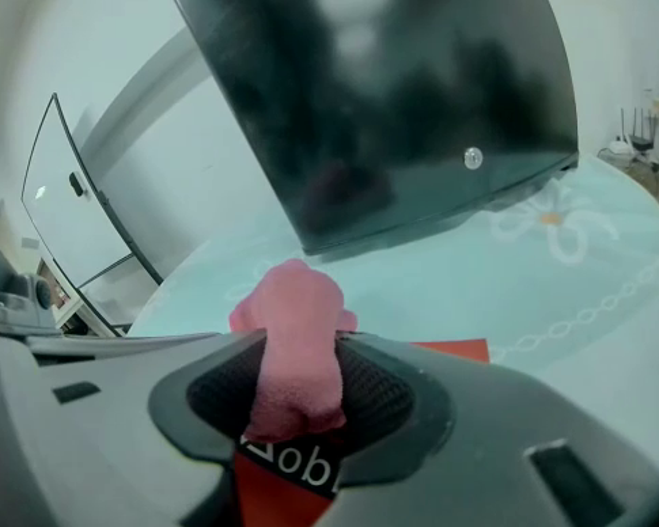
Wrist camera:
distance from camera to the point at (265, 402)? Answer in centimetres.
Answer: 8.9
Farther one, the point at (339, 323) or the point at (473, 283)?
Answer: point at (473, 283)
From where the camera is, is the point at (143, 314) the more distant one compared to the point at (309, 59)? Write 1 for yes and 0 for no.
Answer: 1
